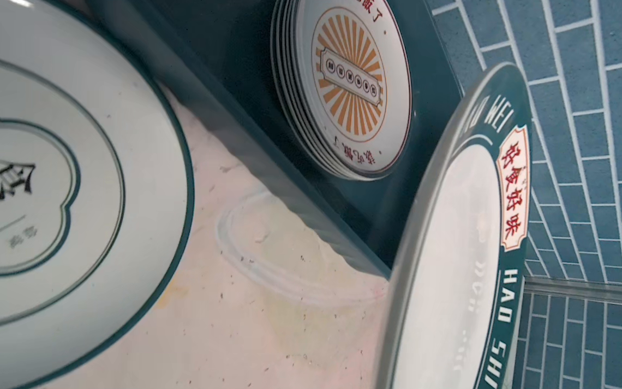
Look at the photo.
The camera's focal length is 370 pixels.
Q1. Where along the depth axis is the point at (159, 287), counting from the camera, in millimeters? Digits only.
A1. 244

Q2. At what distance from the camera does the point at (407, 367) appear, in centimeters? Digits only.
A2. 14.2

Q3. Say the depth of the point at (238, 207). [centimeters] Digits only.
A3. 29.7

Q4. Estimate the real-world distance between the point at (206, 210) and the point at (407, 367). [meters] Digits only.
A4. 0.184

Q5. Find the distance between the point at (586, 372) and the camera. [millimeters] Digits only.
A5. 743

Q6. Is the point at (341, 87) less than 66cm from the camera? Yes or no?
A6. yes

